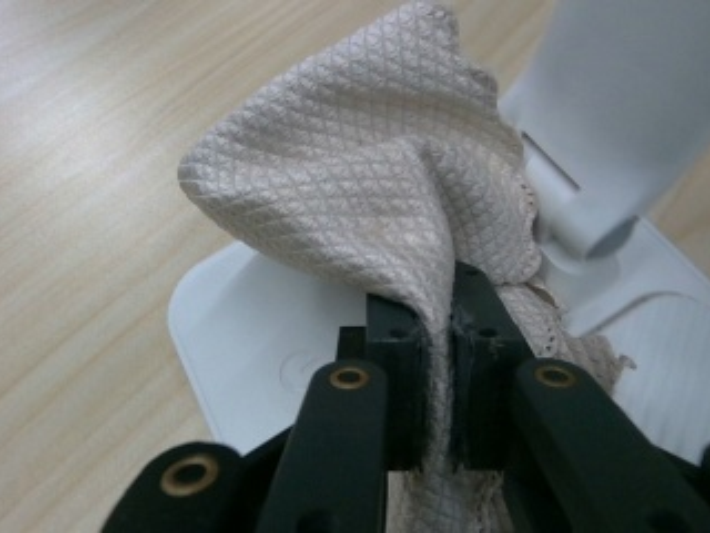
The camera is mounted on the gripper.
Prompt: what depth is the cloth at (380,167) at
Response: Roughly 9.1 cm.

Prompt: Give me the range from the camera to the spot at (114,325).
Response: Roughly 15.1 cm.

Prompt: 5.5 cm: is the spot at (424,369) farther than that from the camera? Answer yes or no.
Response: Yes.

